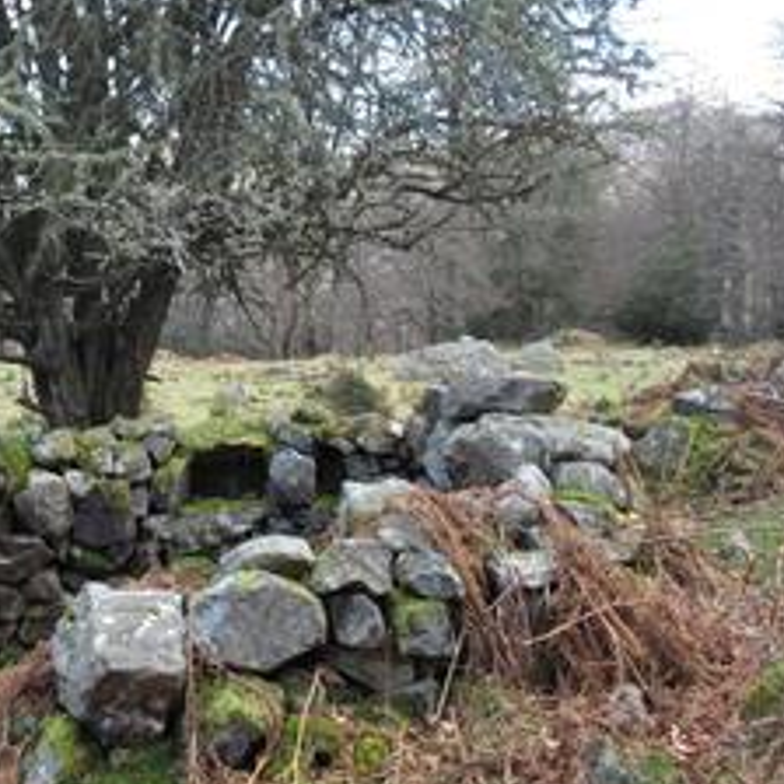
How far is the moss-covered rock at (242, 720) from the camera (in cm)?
409.0
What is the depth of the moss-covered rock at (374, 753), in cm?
418.0
